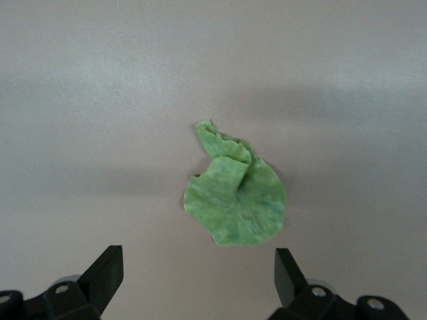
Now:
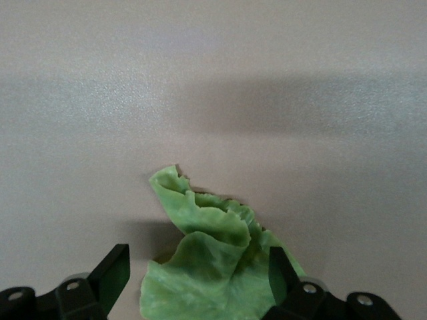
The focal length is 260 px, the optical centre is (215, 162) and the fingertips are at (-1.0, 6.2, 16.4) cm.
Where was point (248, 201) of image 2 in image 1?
[250, 141]
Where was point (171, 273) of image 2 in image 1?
[204, 183]
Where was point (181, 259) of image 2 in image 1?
[210, 173]
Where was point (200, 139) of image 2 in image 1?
[225, 104]
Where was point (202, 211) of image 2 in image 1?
[225, 143]
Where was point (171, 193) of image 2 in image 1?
[207, 133]
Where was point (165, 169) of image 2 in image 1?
[204, 121]
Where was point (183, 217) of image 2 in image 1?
[213, 149]
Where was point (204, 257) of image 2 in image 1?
[225, 171]
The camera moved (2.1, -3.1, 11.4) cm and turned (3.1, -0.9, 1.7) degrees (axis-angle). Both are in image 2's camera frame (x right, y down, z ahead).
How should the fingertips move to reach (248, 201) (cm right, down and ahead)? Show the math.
In image 1: (250, 141)
Lens distortion: small
Without the rotation = (250, 141) rotated by (-3.1, 0.9, -1.7) degrees = (254, 154)
Disparity in y = 154 - 201 = -47 px
Pixels from centre = 154 - 162 = -8 px
Depth = (focal length * move down - pixels from centre * move ahead) / disparity = (260 * (-3.1) - (-8) * 11.4) / (-47) = (-806 - (-91.2)) / (-47) = -714.8 / (-47) = 15.2 cm
Right of the camera = (x - centre x) * depth / focal length = (248 - 215) * 15.2 / 260 = 1.9 cm
Down from the camera = (y - centre y) * depth / focal length = (201 - 162) * 15.2 / 260 = 2.3 cm
From the fingertips = (right, down, depth) - fingertips = (1.9, 2.3, 15.2) - (-1.0, 6.2, 16.4) = (2.9, -3.9, -1.2) cm
Between the fingers? no
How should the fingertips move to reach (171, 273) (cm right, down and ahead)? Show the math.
In image 1: (204, 183)
Lens distortion: small
Without the rotation = (204, 183) rotated by (-3.1, 0.9, -1.7) degrees = (209, 197)
Disparity in y = 197 - 273 = -76 px
Pixels from centre = 197 - 162 = 35 px
Depth = (focal length * move down - pixels from centre * move ahead) / disparity = (260 * (-3.1) - 35 * 11.4) / (-76) = (-806 - 399) / (-76) = -1205 / (-76) = 15.9 cm
Right of the camera = (x - centre x) * depth / focal length = (171 - 215) * 15.9 / 260 = -2.7 cm
Down from the camera = (y - centre y) * depth / focal length = (273 - 162) * 15.9 / 260 = 6.8 cm
From the fingertips = (right, down, depth) - fingertips = (-2.7, 6.8, 15.9) - (-1.0, 6.2, 16.4) = (-1.7, 0.6, -0.5) cm
Between the fingers? yes
